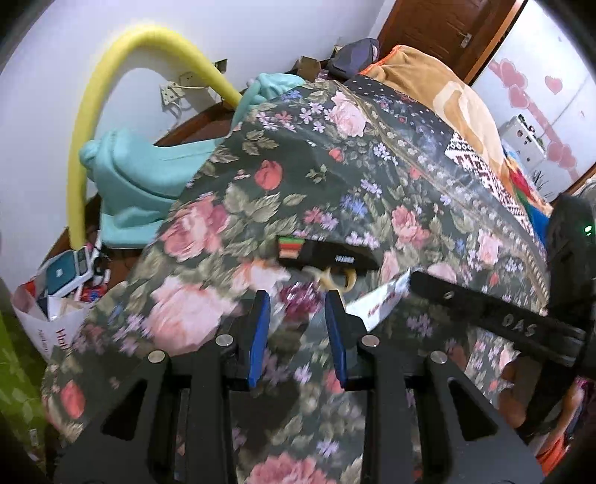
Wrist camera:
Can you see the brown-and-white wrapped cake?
No.
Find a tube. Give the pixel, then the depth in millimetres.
(380, 303), 164 mm
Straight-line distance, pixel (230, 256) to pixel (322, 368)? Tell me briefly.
About 98 mm.
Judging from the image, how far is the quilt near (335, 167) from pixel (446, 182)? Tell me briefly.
About 188 mm.
